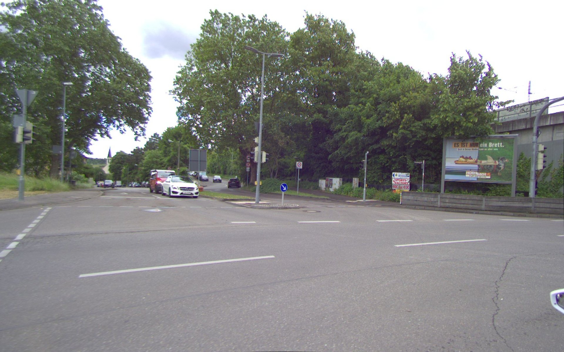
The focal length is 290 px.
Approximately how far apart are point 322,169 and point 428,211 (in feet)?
67.7

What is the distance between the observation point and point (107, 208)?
10.3 meters

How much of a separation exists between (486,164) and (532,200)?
3.66 meters

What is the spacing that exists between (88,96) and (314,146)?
22361mm

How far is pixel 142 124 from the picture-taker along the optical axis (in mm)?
31728

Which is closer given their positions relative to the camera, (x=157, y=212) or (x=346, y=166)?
(x=157, y=212)

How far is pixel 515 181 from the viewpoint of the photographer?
20444 millimetres

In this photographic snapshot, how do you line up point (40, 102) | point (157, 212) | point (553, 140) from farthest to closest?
point (40, 102), point (553, 140), point (157, 212)

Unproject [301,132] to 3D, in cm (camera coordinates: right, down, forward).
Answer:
(228, -578, 3791)

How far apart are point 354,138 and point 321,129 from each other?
11603mm

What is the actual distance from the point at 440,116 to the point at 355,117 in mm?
6922

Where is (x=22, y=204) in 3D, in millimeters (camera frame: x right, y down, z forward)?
(-9405, 916, 10396)

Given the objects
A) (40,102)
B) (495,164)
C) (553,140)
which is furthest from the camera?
(40,102)

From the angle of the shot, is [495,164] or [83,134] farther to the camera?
[83,134]

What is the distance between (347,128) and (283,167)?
23638 mm

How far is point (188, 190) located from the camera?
18309mm

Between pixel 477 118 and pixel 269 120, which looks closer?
pixel 477 118

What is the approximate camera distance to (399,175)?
70.0 ft

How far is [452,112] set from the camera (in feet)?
60.1

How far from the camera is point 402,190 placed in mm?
17881

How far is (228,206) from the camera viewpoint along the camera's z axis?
12755 millimetres

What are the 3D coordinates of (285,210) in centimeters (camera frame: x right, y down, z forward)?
(6, 131, 1230)

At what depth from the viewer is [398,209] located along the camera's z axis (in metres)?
14.0
